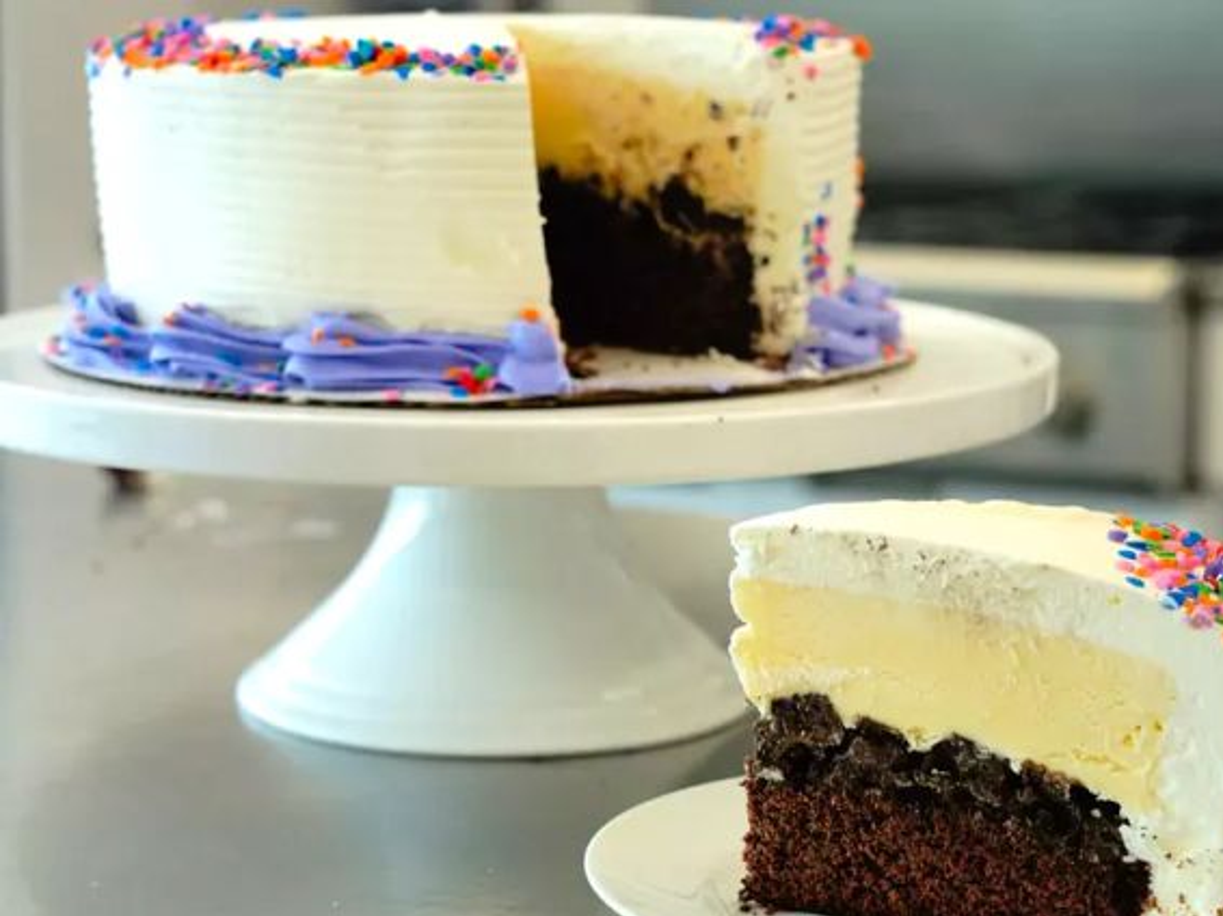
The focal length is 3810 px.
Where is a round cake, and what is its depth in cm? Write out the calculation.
Pixel: (472, 201)
Endpoints: (102, 214), (854, 189)
Size in pixels = √((854 − 102)² + (214 − 189)²) = 752 px
Physical size ≈ 21.2 cm
Distance = focal length × physical size ÷ size in pixels = 3810 × 21.2 ÷ 752 = 107.4 cm
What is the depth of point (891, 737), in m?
0.885
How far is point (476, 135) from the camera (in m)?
1.049
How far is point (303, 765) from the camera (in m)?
1.012
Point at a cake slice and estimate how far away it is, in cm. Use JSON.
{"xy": [999, 722], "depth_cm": 87.2}
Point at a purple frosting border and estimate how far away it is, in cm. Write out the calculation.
Pixel: (407, 355)
Endpoints: (63, 348), (899, 342)
Size in pixels = √((899 − 63)² + (348 − 342)²) = 836 px
Physical size ≈ 23.0 cm
Distance = focal length × physical size ÷ size in pixels = 3810 × 23.0 ÷ 836 = 104.8 cm
